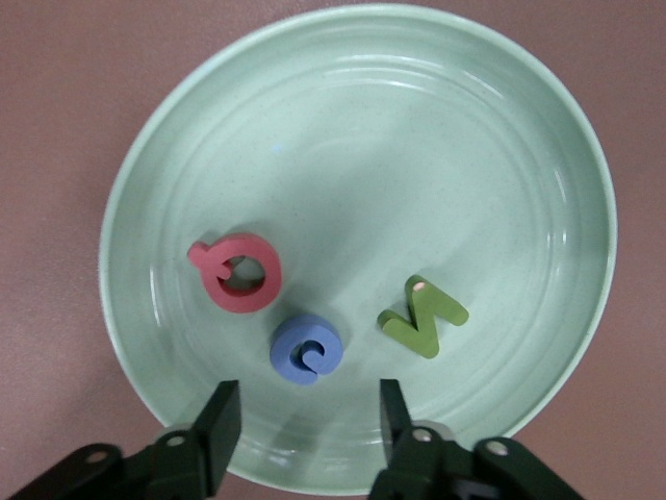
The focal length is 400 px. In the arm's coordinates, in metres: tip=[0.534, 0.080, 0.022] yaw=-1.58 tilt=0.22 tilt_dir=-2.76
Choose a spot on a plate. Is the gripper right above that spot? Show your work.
Plate: pixel (391, 143)
Where the gripper would land: (307, 373)
Offset right in the image: about 0.036 m
Offset up in the image: about 0.098 m
Image right, in the arm's axes = (cos(yaw), sin(yaw)) = (cos(-1.58), sin(-1.58)) = (-0.009, -1.000)
Image up, in the arm's axes = (-sin(yaw), cos(yaw)) = (1.000, -0.009)
Move = offset right * image right + offset up * image up = 0.036 * (-0.009, -1.000) + 0.098 * (1.000, -0.009) = (0.098, -0.037) m
Goal = tip + move = (0.534, 0.080) + (0.098, -0.037) = (0.632, 0.043) m
Length of the move = sqrt(0.098^2 + (-0.037)^2) = 0.105 m
Lined up (within 0.02 m)? 0.105 >= 0.02, so no
